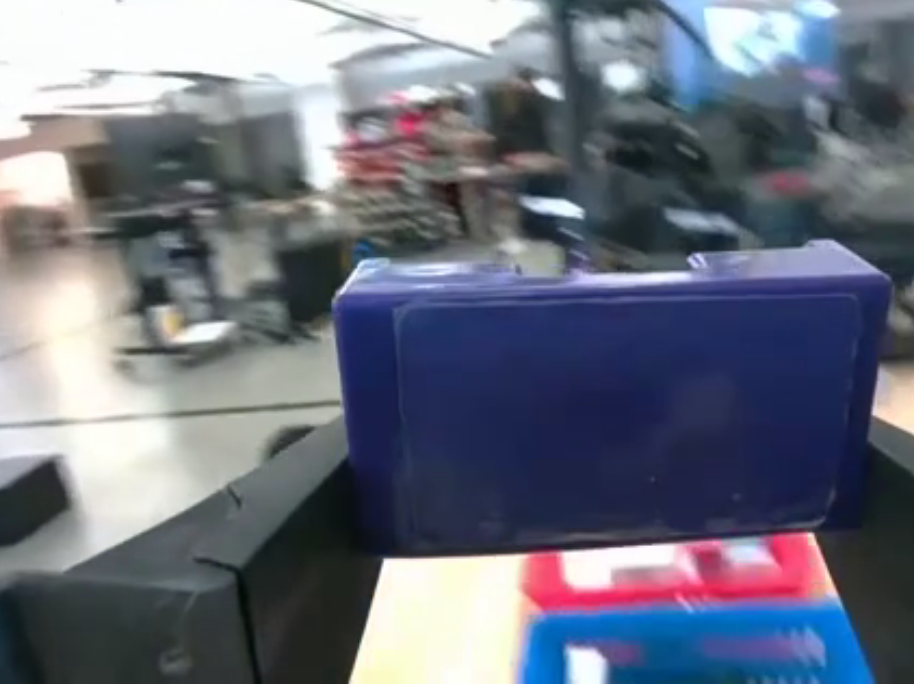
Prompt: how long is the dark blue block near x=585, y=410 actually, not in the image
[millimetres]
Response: Approximately 64 millimetres.

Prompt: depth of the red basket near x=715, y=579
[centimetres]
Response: Roughly 37 centimetres.

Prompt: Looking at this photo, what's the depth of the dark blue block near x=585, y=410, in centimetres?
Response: Approximately 9 centimetres.

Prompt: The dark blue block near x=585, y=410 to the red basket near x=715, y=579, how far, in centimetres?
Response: Looks like 33 centimetres.

